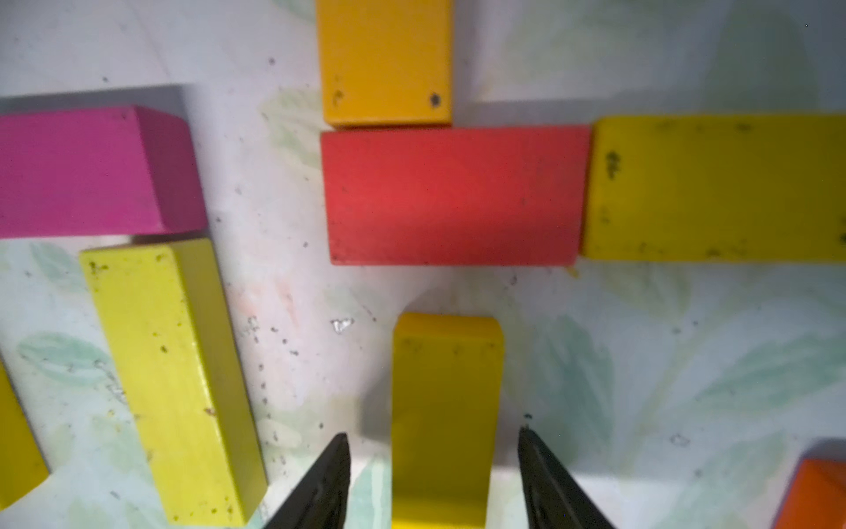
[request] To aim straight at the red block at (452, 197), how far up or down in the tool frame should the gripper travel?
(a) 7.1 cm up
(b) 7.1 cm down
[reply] (a) 7.1 cm up
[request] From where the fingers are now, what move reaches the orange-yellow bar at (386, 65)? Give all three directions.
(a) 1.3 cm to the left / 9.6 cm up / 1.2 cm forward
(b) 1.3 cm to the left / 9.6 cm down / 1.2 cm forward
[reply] (a) 1.3 cm to the left / 9.6 cm up / 1.2 cm forward
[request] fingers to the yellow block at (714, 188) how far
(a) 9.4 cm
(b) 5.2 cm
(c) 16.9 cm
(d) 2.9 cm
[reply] (a) 9.4 cm
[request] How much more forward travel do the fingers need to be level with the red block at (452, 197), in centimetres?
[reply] 0.6 cm
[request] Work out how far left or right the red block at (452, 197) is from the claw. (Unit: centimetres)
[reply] 0.2 cm to the right
